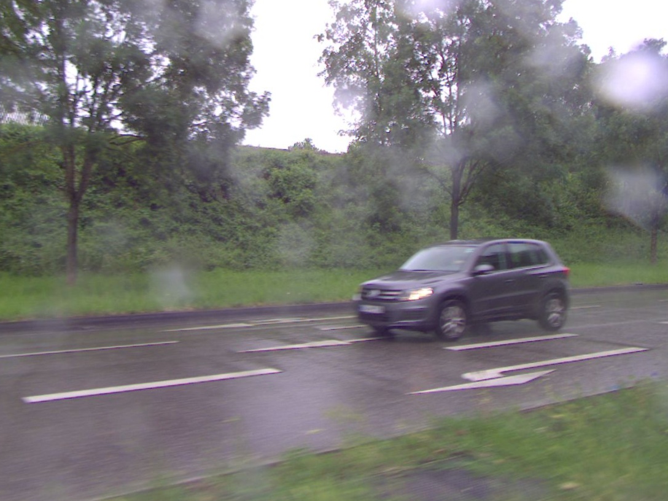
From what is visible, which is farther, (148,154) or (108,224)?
(108,224)

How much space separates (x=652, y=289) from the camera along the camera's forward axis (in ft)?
85.8

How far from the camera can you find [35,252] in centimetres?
1820

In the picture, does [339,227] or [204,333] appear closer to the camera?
[204,333]

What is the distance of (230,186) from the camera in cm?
2755

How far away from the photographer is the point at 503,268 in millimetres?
10801

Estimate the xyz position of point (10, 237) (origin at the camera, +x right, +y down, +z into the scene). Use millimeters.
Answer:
(-10383, -393, 18230)

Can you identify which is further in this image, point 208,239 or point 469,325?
point 208,239

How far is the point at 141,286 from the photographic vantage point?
15426mm

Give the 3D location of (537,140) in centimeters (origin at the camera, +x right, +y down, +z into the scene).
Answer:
(700, -372, 2221)

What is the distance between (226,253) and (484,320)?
12541 millimetres

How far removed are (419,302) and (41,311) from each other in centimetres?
718

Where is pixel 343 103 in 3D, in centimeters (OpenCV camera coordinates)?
(43, -750, 3214)

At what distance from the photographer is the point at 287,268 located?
20.0 meters

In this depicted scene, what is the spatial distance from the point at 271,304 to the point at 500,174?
1089 centimetres

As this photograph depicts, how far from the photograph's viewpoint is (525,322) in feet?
36.8

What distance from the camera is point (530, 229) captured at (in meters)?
36.4

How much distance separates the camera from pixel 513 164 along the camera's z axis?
21959 mm

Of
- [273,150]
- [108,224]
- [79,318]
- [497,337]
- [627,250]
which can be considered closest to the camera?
[497,337]

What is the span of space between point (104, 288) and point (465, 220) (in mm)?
23027

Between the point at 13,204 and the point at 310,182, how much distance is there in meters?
15.0

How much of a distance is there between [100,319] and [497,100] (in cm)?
1371

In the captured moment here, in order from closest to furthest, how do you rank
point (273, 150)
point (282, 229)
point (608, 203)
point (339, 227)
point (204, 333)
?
point (204, 333) < point (282, 229) < point (339, 227) < point (273, 150) < point (608, 203)
